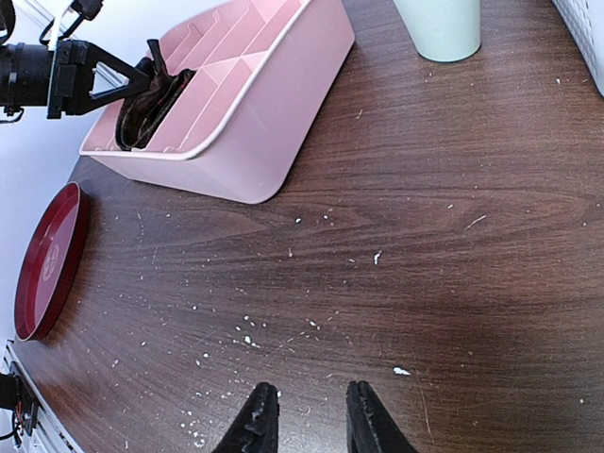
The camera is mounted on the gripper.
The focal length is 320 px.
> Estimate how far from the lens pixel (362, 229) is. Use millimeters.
203
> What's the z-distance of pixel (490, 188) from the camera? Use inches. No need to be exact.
7
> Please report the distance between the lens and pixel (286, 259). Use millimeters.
220
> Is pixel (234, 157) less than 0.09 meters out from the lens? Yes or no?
No
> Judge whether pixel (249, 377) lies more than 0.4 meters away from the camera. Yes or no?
No
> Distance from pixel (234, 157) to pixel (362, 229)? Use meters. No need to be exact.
0.09
